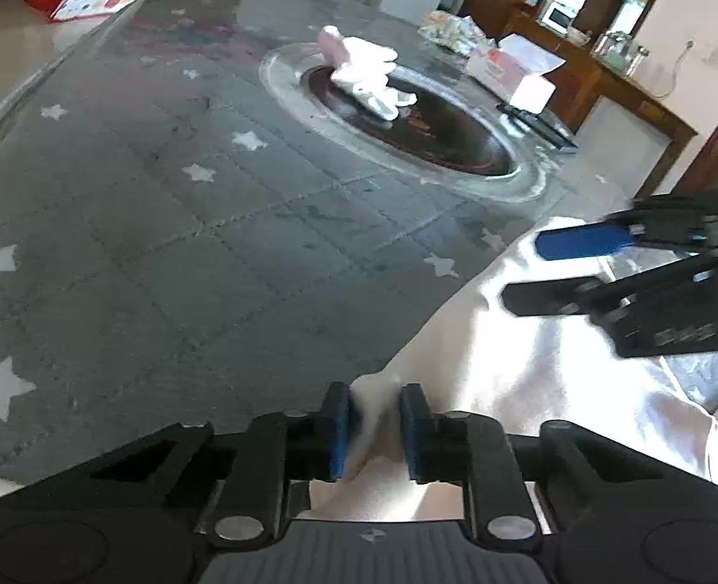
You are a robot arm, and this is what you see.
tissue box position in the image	(x=516, y=75)
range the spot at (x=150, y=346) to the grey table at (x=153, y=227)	70 millimeters
